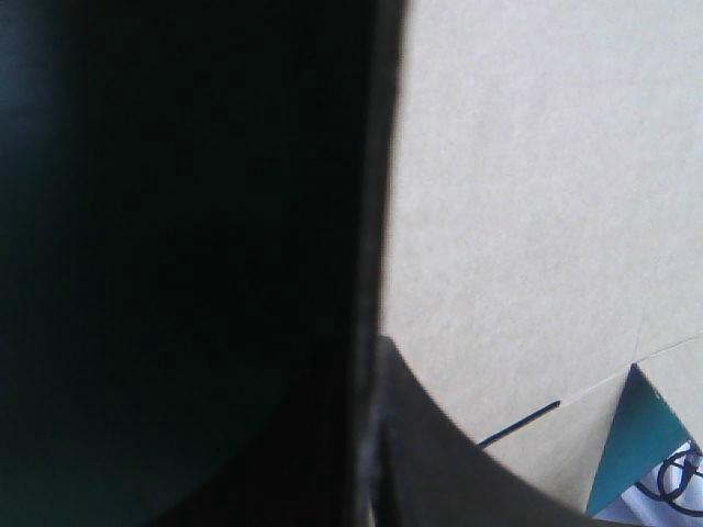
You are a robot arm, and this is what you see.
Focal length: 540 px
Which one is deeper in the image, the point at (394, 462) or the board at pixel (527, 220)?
the board at pixel (527, 220)
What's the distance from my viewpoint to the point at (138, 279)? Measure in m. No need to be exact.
0.12m
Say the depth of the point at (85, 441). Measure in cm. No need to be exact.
12cm
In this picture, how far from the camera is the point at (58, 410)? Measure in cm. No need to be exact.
12cm
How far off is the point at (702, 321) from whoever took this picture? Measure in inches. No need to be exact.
13in
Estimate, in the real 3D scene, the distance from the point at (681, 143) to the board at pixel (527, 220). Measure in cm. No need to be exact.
10cm
